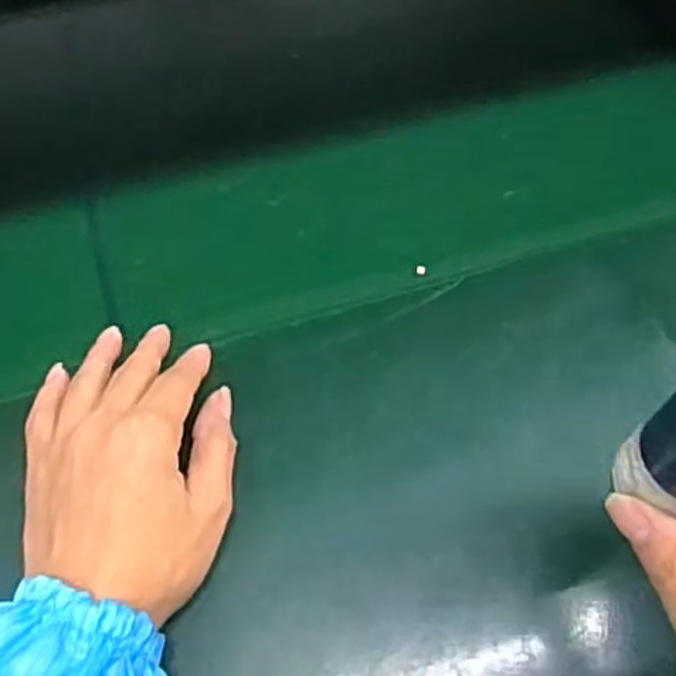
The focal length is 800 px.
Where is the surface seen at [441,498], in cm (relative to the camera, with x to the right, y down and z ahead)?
(4.7, 7.1, 37.2)

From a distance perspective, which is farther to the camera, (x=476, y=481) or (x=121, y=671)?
(x=476, y=481)

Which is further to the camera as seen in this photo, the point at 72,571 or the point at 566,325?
the point at 566,325

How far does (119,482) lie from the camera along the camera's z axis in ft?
1.052

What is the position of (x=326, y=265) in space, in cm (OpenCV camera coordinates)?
(-0.6, -4.1, 43.7)

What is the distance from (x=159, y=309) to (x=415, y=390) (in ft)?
0.462

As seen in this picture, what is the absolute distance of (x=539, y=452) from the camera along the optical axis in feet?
1.238

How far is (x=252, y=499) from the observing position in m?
0.370

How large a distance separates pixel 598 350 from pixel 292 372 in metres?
0.149

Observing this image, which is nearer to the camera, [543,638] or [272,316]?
[543,638]

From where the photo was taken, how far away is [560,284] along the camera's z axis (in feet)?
1.357

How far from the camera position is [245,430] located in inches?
15.01

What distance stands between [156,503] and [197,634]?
2.42 inches

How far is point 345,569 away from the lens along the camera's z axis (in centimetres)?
36.1

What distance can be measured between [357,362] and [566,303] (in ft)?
0.361

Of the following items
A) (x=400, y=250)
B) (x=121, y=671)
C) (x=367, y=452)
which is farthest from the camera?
(x=400, y=250)

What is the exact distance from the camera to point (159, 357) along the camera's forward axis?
1.282ft

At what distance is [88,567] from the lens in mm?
315

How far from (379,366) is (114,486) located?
0.141 m

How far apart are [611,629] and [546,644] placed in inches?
1.08

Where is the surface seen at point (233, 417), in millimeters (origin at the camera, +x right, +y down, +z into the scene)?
(-49, 36, 382)

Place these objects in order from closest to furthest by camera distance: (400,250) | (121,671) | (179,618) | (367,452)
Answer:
(121,671)
(179,618)
(367,452)
(400,250)

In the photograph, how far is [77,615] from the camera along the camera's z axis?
1.000 feet
